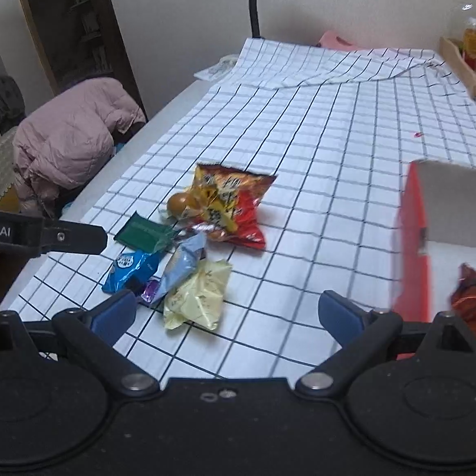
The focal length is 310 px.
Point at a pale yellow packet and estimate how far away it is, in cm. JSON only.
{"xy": [197, 301], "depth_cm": 27.2}
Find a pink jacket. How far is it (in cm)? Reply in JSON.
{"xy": [63, 144], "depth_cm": 91.1}
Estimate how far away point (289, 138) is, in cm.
51.5
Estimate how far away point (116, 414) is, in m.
0.046
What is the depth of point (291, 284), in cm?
31.5
